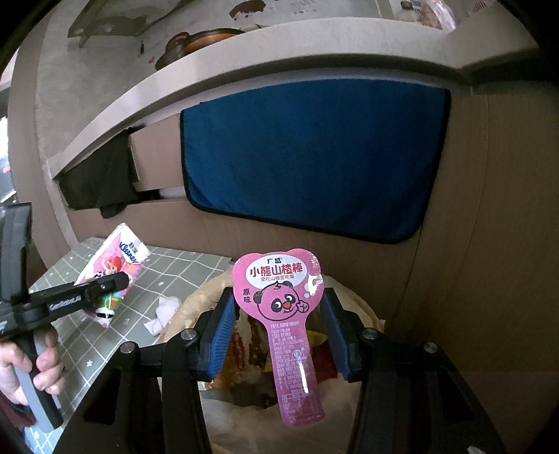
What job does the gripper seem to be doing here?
Putting items into a bag or basket
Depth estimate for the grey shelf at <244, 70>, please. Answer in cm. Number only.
20.8
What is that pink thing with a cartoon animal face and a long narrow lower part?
It is a pink packaged item with a cartoon animal face and printed writing on it.
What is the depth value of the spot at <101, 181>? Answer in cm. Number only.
40.7
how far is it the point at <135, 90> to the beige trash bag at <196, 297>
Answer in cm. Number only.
36.4
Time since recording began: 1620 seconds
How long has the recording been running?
1620 seconds
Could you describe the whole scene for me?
Black gripper fingers hold a pink cartoon package over an open, see-through container with colorful things inside. On the left, another black gripper holds a pink and white packet above a checked surface, with a hand visible below it. A dark blue cloth hangs over a brown panel behind them, beneath a pale curved ledge.
